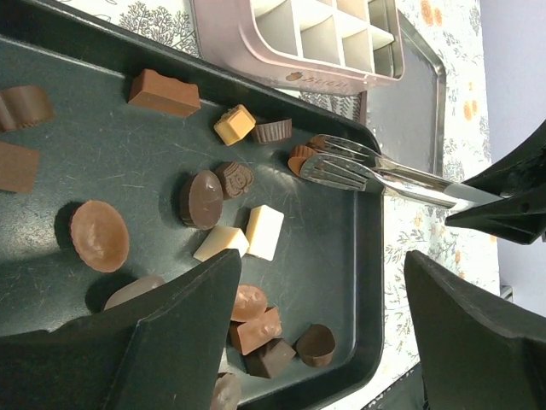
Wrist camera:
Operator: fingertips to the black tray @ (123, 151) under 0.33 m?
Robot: Yes
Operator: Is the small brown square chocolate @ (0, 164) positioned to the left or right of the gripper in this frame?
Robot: Left
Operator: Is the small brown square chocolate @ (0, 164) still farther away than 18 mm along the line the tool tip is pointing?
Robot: Yes
